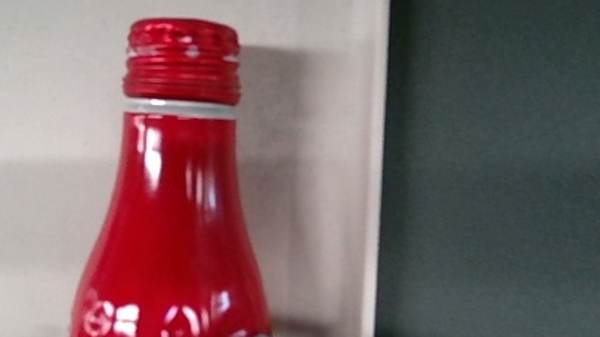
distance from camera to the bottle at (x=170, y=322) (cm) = 12.4
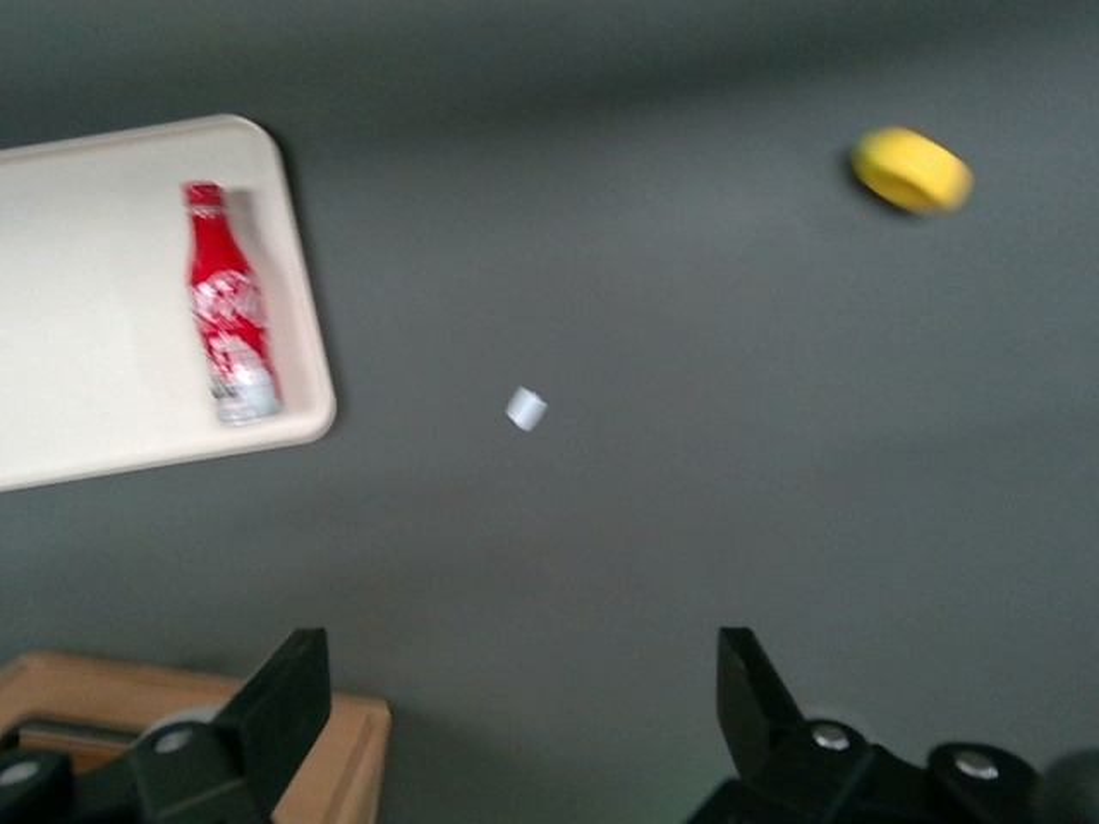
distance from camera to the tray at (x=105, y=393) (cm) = 56.8
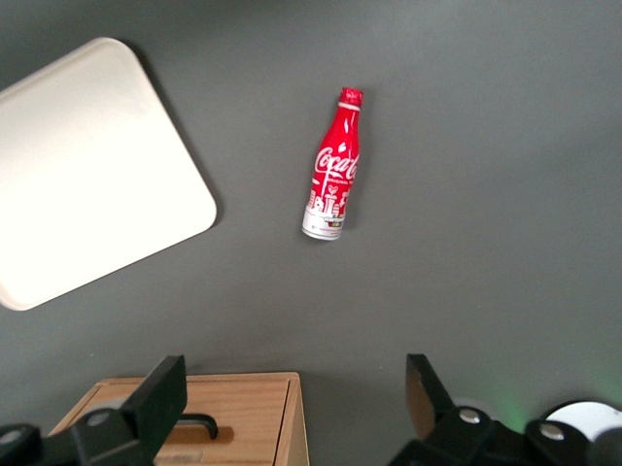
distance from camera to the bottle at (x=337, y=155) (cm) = 44.9
